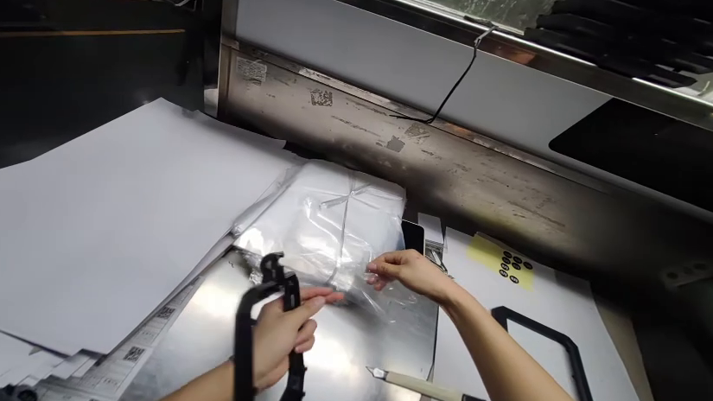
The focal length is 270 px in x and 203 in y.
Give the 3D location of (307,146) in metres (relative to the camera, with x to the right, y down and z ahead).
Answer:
(-0.114, -0.167, 0.614)

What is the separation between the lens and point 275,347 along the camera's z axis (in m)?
0.254

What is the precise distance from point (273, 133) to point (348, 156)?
199 mm

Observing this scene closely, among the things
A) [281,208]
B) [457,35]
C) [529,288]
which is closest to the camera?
[457,35]

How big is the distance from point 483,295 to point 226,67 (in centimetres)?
75.9

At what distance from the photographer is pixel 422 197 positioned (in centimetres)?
64.2

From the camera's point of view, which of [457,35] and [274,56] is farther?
[274,56]

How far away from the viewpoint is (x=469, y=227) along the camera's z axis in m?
0.653

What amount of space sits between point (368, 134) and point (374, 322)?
430mm

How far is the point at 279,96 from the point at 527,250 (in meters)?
0.690

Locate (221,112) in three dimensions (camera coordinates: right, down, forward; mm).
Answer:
(-328, -286, 606)

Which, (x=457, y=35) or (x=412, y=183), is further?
(x=412, y=183)

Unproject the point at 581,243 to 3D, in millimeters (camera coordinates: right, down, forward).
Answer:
(441, 109, 615)

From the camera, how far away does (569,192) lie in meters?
0.535

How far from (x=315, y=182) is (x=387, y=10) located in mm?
334

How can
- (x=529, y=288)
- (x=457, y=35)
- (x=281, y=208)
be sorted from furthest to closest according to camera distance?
1. (x=529, y=288)
2. (x=281, y=208)
3. (x=457, y=35)

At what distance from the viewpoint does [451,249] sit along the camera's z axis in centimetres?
59.4

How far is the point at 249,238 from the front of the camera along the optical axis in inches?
15.09

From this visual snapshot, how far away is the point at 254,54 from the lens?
0.463m

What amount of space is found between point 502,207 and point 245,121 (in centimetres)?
62.1

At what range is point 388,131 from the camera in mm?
518

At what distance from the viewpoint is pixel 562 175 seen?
506 mm
